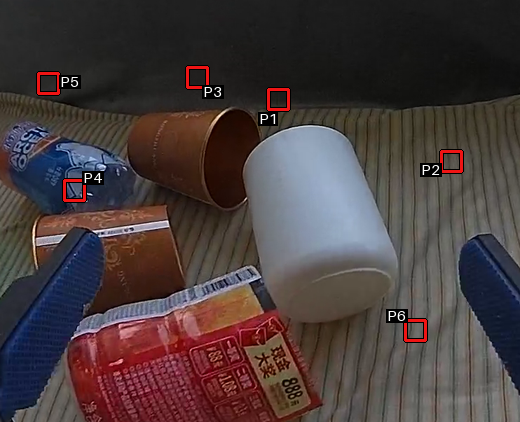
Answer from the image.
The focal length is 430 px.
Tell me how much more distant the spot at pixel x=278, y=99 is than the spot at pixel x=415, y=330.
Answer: 184 millimeters
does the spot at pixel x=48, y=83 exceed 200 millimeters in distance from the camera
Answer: Yes
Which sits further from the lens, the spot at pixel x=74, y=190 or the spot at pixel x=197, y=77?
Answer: The spot at pixel x=197, y=77
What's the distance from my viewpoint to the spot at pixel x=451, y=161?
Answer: 291 millimeters
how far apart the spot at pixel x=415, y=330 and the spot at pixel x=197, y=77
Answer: 318 millimeters
